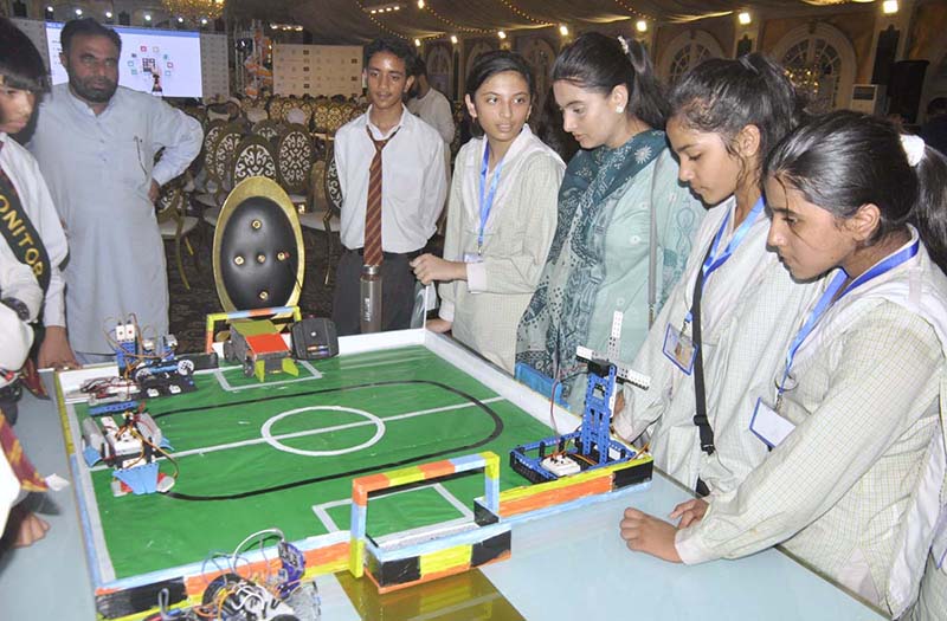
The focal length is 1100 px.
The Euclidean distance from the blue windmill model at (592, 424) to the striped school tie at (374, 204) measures 145 cm.
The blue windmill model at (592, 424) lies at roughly 178 cm from the camera.
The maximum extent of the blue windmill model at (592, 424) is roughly 29 cm.
